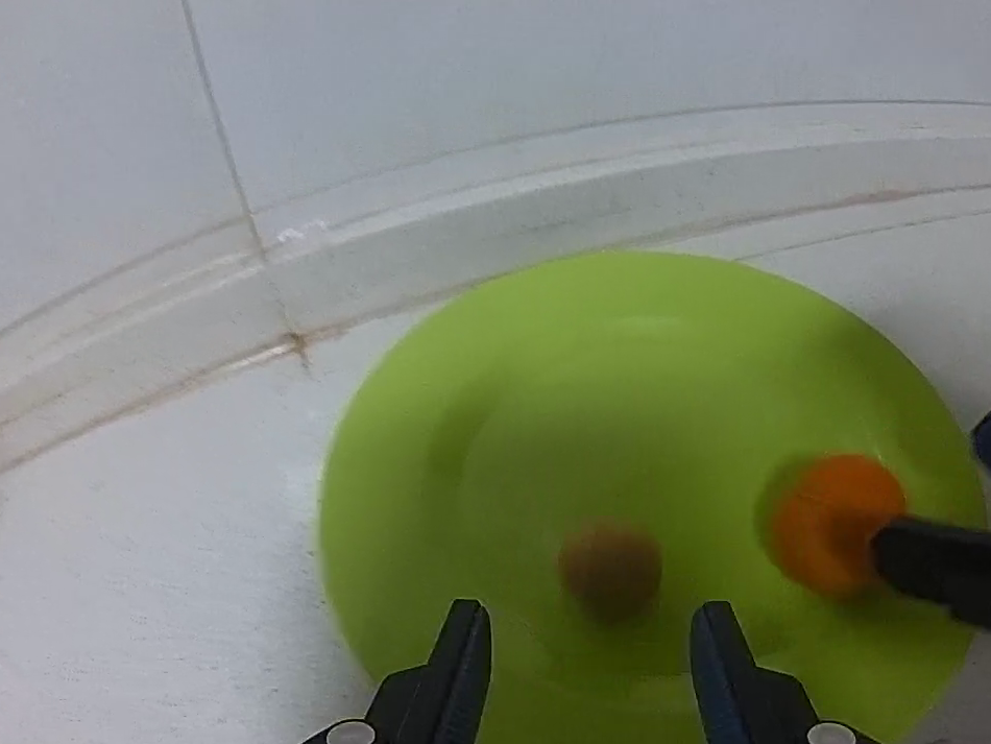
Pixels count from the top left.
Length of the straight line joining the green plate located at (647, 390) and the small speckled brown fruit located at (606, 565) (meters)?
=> Around 0.082 m.
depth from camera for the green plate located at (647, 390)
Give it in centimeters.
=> 23.6 cm or so.
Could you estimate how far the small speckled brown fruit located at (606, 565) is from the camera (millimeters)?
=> The small speckled brown fruit located at (606, 565) sits about 176 mm away.
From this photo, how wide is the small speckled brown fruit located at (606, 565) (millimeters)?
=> I'd estimate 28 mm.
